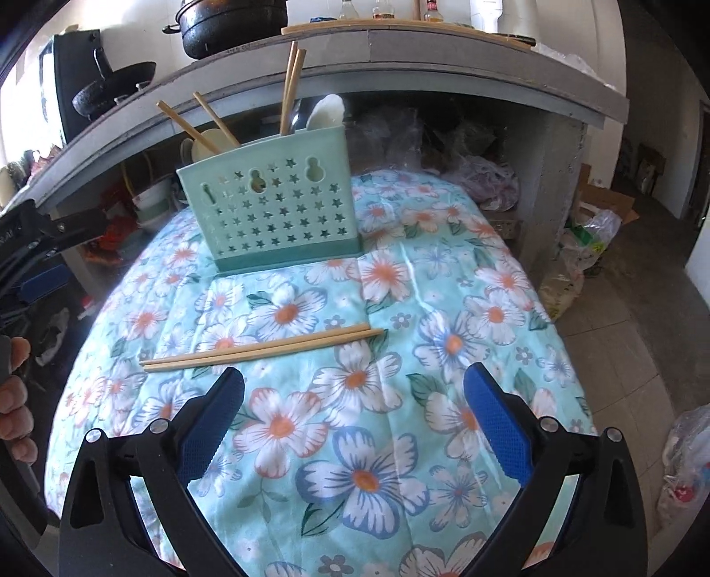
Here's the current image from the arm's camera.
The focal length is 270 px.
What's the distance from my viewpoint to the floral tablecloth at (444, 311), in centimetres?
23.4 cm

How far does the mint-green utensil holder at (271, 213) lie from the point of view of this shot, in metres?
0.268 m

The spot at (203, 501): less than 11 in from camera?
yes

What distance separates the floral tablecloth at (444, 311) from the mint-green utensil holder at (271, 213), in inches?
7.7 in

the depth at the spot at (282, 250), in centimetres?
29.3 cm

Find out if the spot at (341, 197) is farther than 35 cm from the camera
no

